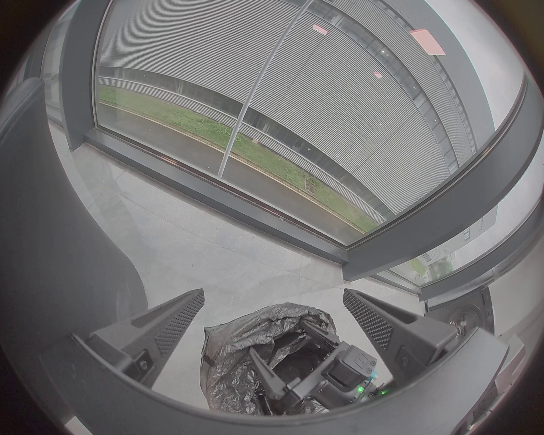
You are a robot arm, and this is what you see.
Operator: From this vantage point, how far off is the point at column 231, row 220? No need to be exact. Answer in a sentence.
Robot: The estimated depth of the point at column 231, row 220 from the camera is 522 mm.
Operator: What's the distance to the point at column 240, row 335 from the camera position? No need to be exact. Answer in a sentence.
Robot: The point at column 240, row 335 lies at roughly 159 mm from the camera.
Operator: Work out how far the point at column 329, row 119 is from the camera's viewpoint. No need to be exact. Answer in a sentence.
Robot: The point at column 329, row 119 sits 322 mm from the camera.
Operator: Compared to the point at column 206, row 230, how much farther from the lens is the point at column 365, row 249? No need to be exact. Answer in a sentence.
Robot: The distance from the camera to the point at column 365, row 249 exceeds that to the point at column 206, row 230 by 144 mm.
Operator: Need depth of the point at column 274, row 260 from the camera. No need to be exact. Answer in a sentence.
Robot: The point at column 274, row 260 lies at roughly 524 mm from the camera.
